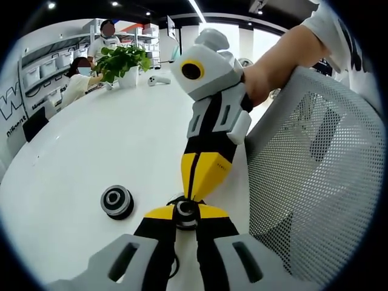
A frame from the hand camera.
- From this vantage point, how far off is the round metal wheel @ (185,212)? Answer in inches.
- around 4.9 inches
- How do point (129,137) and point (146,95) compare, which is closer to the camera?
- point (129,137)
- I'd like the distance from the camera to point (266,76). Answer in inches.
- around 6.1 inches
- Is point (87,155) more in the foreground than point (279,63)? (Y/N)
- N
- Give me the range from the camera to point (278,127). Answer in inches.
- around 7.1 inches
